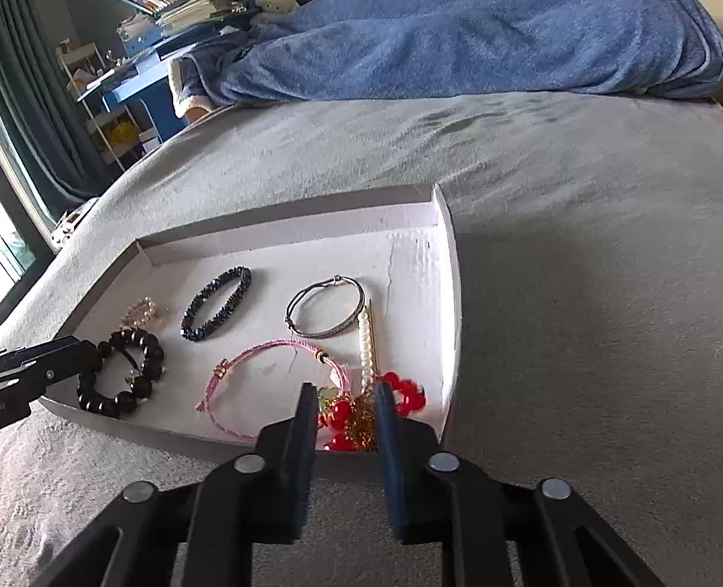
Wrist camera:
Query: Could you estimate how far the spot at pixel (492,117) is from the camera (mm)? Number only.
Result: 445
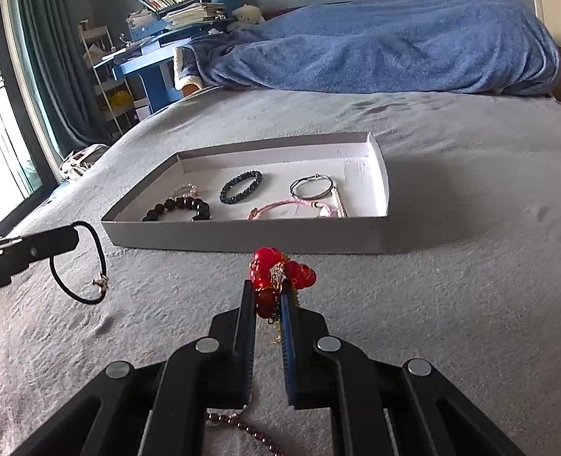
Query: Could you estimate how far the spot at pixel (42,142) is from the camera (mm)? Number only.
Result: 1466
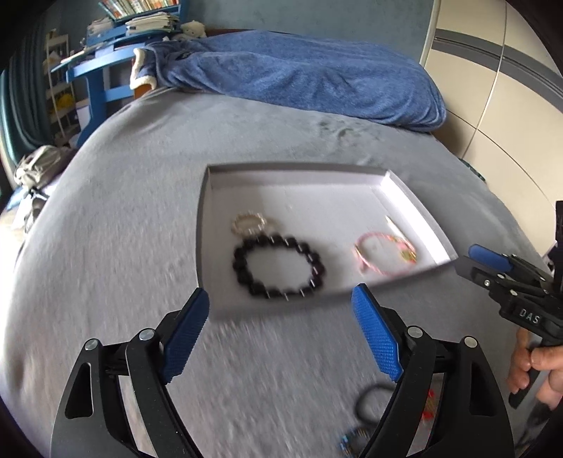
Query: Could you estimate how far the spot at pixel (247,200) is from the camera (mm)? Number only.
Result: 274
